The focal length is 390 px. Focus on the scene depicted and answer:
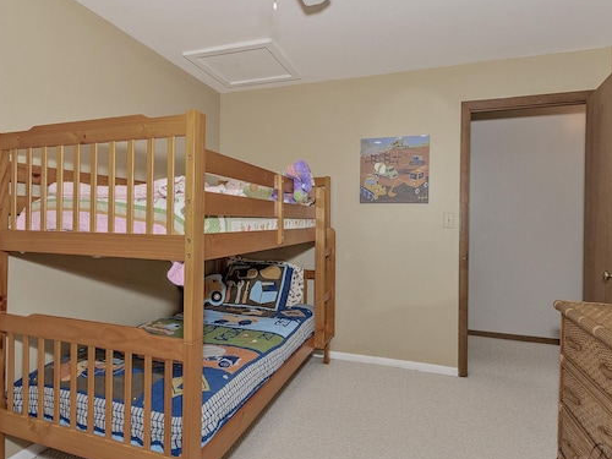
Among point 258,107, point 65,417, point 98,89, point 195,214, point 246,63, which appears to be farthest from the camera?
point 258,107

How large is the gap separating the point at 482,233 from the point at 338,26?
2.68 m

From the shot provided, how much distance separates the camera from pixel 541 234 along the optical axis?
3876 millimetres

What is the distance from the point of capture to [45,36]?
1870mm

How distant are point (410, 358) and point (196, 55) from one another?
2825mm

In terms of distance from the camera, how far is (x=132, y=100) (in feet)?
8.12

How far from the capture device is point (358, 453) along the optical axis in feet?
6.60

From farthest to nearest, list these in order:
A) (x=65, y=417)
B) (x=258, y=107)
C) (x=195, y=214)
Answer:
(x=258, y=107)
(x=65, y=417)
(x=195, y=214)

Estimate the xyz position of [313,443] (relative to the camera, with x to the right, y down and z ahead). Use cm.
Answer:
(4, 113, 208)

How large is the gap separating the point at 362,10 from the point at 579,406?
7.23ft

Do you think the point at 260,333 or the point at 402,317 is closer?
the point at 260,333

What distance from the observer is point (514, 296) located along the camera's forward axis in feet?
13.1

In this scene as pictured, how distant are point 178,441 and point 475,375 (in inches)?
97.1

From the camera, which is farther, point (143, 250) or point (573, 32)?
point (573, 32)

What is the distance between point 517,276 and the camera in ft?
13.0

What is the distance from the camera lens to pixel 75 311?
6.88 ft

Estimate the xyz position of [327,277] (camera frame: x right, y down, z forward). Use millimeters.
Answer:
(167, 388, 3175)

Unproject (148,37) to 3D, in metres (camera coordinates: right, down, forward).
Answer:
(-1.04, -1.27, 2.45)

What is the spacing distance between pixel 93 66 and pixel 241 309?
194 cm

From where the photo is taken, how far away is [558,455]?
1.98m

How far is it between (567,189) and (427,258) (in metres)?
1.76

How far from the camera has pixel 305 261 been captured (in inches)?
134

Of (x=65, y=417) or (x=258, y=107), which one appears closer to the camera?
(x=65, y=417)
